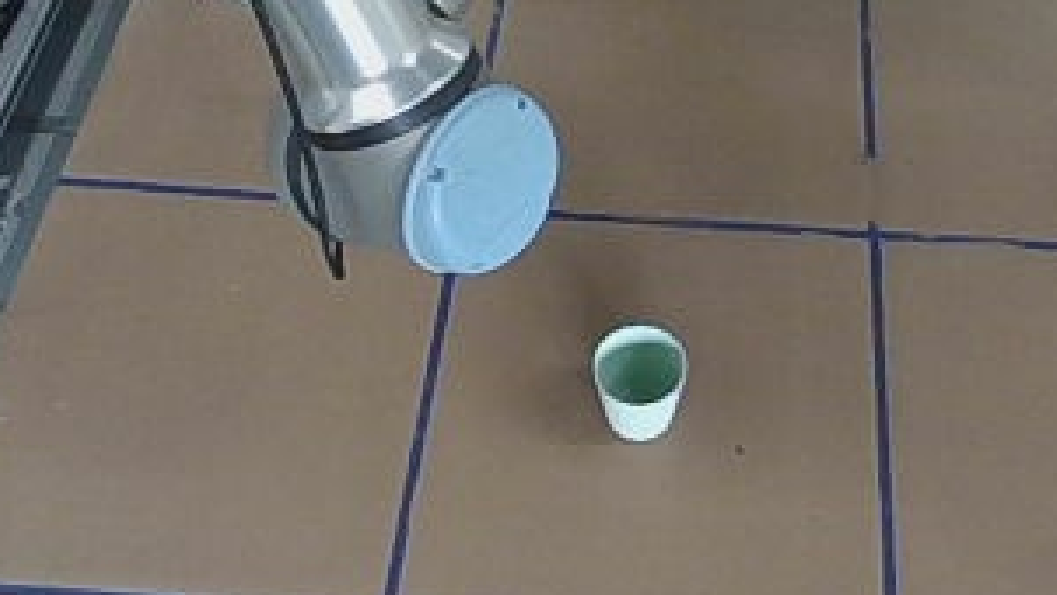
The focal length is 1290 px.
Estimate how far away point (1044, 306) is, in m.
1.192
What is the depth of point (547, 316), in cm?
118.5
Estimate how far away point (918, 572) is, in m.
1.044
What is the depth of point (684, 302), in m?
1.193
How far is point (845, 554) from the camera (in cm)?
105.6
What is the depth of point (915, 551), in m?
1.056
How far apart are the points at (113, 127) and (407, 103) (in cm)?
69.1
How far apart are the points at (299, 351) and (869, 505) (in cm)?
51.9
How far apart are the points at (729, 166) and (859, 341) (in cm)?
22.9
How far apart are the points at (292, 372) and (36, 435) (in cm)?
22.0
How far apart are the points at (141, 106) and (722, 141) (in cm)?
59.7
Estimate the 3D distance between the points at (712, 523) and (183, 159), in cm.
64.5
